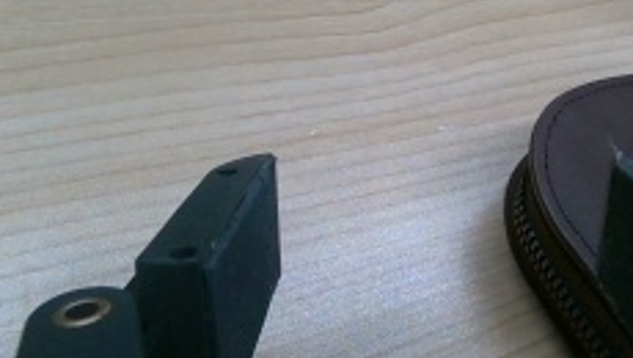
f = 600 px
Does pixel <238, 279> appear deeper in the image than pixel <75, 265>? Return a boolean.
False
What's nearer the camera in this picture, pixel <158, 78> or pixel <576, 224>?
pixel <576, 224>
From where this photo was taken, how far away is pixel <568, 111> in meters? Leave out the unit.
0.142
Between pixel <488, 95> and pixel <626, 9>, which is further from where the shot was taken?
pixel <626, 9>
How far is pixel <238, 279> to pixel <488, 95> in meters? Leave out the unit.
0.123
